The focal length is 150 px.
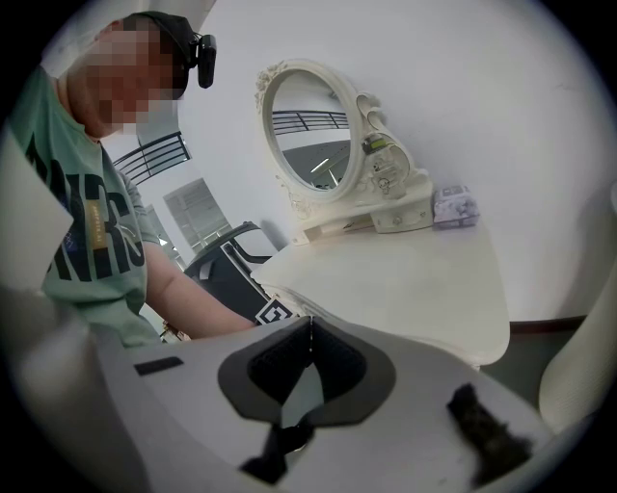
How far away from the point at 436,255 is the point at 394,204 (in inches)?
6.44

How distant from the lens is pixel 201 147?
1.449 metres

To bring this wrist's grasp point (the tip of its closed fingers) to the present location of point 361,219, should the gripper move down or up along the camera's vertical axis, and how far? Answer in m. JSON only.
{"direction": "up", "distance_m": 0.166}

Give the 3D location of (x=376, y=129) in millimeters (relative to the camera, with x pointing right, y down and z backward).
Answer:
(199, -360, -350)

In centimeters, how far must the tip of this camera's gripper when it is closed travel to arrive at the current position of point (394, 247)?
32.3

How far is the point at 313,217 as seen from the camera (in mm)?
794

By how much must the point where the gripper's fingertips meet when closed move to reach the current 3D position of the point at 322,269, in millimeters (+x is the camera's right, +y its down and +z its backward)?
(43, 16, -345)

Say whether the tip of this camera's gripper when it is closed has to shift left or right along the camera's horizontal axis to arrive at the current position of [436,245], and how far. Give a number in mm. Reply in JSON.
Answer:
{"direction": "right", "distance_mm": 277}

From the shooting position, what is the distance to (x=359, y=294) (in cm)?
27.6

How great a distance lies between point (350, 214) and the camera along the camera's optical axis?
1.548 feet

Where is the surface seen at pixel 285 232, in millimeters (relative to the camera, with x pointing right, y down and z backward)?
(-206, -120, -1169)

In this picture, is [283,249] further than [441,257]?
Yes

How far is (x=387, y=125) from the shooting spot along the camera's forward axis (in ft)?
1.149

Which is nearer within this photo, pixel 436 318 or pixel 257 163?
pixel 436 318

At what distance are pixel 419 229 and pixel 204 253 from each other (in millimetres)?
1124

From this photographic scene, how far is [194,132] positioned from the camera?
4.440ft

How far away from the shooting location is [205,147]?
1.340 m

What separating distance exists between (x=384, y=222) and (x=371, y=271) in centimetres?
16.9

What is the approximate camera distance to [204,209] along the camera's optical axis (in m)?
3.284

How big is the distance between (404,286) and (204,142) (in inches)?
87.81

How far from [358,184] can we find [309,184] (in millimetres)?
312

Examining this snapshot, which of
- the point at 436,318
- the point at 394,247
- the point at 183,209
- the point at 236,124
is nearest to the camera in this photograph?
the point at 436,318

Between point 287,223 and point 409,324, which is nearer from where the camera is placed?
point 409,324

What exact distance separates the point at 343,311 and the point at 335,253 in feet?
0.864

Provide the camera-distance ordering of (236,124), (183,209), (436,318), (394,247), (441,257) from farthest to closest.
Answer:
(183,209)
(236,124)
(394,247)
(441,257)
(436,318)

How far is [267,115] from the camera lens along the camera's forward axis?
58.5cm

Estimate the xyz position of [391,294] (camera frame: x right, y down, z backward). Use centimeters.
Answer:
(14.2, 8.3, -23.0)
